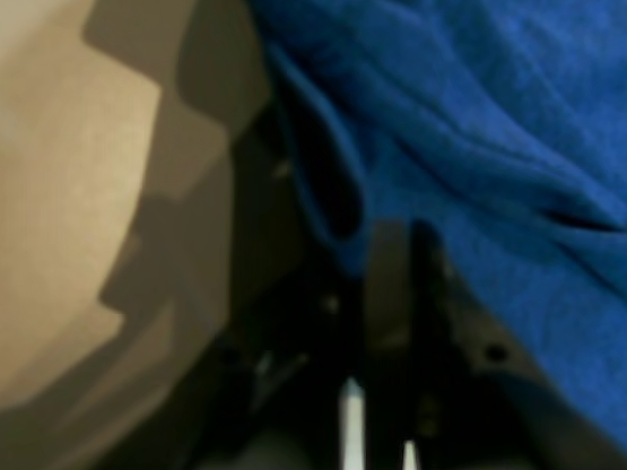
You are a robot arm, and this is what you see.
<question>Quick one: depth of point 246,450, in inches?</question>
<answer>3.0 inches</answer>
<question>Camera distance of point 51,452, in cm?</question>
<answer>11.1 centimeters</answer>
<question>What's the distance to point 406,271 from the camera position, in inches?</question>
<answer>4.1 inches</answer>
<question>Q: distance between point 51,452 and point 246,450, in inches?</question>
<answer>2.1 inches</answer>
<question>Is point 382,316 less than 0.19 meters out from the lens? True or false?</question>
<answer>True</answer>
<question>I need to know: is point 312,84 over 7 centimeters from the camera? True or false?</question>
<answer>True</answer>
